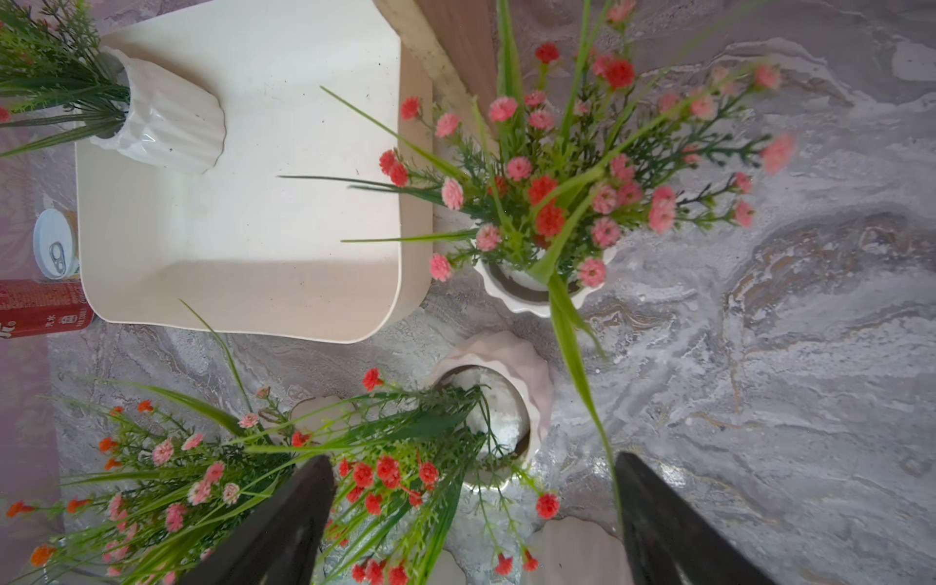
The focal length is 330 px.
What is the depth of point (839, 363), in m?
0.217
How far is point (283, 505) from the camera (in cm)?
7.4
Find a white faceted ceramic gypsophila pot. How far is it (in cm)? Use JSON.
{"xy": [170, 135], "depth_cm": 31.8}
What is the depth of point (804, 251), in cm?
22.1
